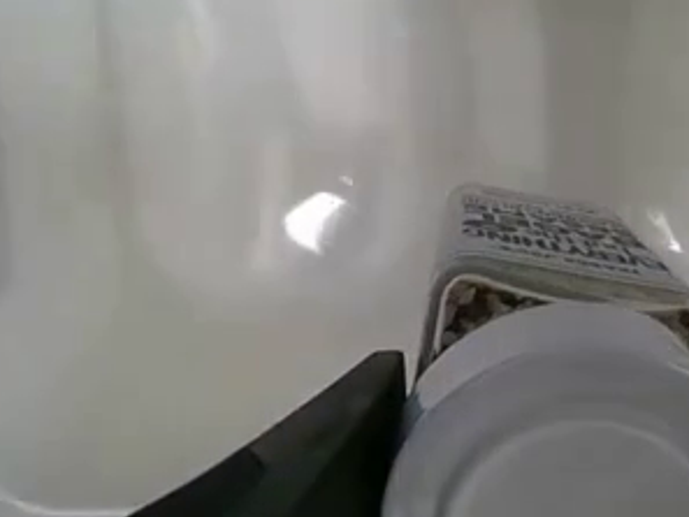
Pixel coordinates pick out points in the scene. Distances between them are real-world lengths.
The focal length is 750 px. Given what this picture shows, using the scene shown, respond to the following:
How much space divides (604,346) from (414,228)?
0.150m

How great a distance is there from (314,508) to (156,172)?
7.03 inches

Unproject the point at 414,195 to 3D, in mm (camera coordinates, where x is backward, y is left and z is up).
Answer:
(-226, -21, 19)

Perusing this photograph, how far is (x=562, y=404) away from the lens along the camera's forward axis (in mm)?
80

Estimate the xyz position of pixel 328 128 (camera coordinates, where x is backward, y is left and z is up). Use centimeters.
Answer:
(-22.4, 0.4, 3.8)

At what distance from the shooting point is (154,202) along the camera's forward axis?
23.5 centimetres

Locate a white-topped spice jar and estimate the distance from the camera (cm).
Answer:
[581, 471], 8.1 cm

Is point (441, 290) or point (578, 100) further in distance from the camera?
point (578, 100)

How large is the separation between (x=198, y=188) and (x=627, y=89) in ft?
0.429

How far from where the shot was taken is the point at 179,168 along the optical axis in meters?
0.231

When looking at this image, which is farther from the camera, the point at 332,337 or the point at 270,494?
the point at 332,337

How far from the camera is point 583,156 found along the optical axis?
0.724 feet

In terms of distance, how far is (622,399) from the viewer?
3.11 inches

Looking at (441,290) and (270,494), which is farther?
(441,290)

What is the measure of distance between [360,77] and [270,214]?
4.8 cm

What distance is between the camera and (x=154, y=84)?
0.742 feet

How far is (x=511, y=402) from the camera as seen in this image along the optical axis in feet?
0.266

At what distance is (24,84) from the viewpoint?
23.1cm
